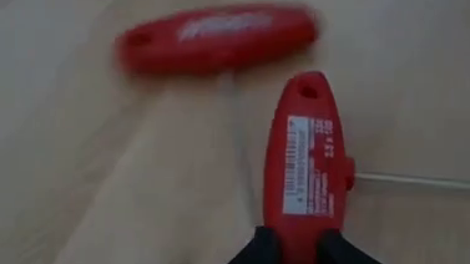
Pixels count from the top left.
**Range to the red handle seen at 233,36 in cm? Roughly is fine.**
15

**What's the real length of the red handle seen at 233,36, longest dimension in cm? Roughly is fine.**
8

